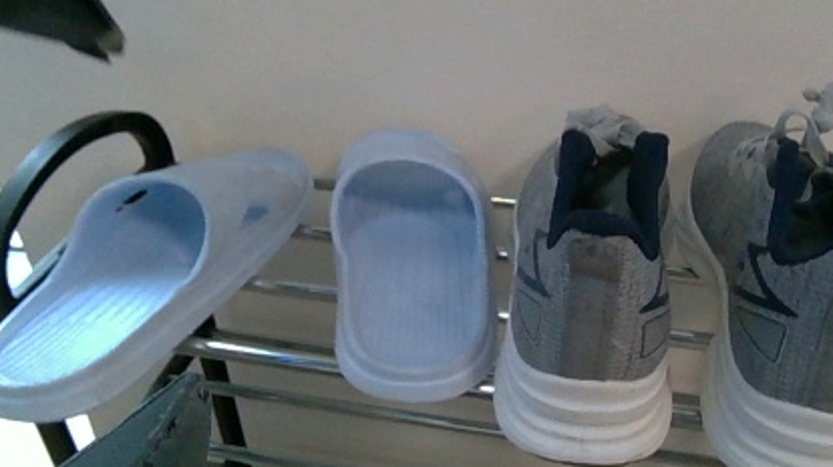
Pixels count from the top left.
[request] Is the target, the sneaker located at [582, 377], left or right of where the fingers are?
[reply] Looks like right.
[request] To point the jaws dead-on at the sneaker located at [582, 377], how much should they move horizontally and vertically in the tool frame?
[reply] The gripper should go 3.4 cm right and 14.8 cm down.
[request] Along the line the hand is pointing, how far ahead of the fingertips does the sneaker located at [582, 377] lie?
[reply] About 17.5 cm along the axis.
